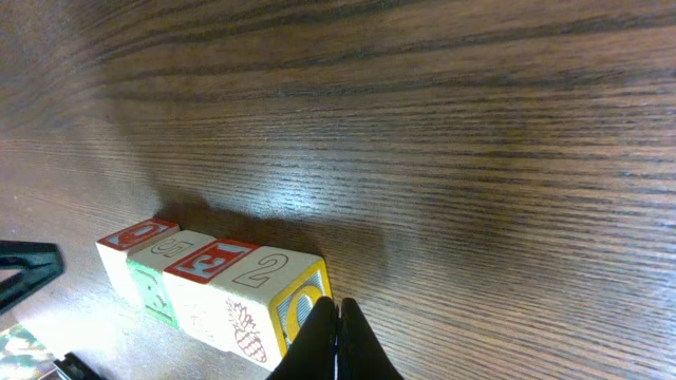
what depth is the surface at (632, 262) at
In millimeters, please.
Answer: 72 millimeters.
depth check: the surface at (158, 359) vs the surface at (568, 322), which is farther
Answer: My answer is the surface at (158, 359).
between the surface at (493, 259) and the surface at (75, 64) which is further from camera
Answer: The surface at (75, 64) sits farther back.
